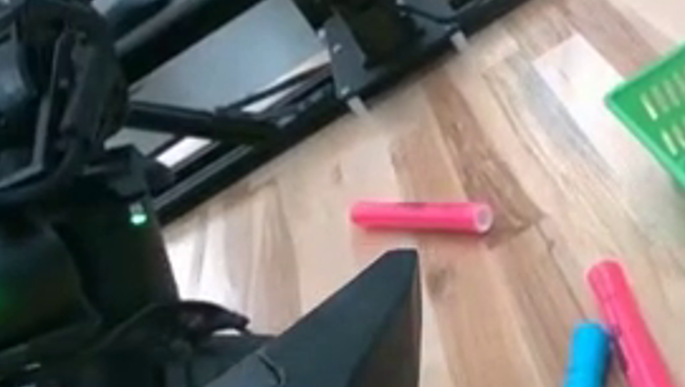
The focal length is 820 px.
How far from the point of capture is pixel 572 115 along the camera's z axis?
53.5cm

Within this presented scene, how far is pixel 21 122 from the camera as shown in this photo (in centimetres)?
33.0

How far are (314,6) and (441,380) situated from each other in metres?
0.38

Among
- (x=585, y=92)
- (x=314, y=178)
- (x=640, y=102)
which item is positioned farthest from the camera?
(x=314, y=178)

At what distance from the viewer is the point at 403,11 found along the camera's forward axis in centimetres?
72.5

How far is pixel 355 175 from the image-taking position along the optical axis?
0.66 metres

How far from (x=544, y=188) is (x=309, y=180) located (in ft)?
0.81

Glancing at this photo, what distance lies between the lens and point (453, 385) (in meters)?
0.42

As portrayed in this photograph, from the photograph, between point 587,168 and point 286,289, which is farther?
point 286,289

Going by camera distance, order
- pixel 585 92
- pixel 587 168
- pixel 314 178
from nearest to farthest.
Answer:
1. pixel 587 168
2. pixel 585 92
3. pixel 314 178

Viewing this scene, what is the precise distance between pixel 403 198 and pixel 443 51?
0.628 feet

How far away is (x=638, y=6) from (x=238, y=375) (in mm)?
588

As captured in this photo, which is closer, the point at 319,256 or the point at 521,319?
the point at 521,319

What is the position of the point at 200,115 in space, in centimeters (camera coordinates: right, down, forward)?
(-12.2, -7.1, 75.3)

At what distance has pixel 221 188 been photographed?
0.78 meters

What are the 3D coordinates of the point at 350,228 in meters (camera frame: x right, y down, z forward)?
(0.008, 0.025, 0.598)

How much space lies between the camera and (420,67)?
72.4cm

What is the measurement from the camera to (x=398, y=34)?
71.8 cm

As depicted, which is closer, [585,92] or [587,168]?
[587,168]

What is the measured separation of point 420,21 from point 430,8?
17mm

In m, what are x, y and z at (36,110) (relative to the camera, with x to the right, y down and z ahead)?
(-0.114, -0.032, 0.332)

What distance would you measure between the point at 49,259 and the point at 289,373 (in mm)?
252

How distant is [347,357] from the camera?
76mm
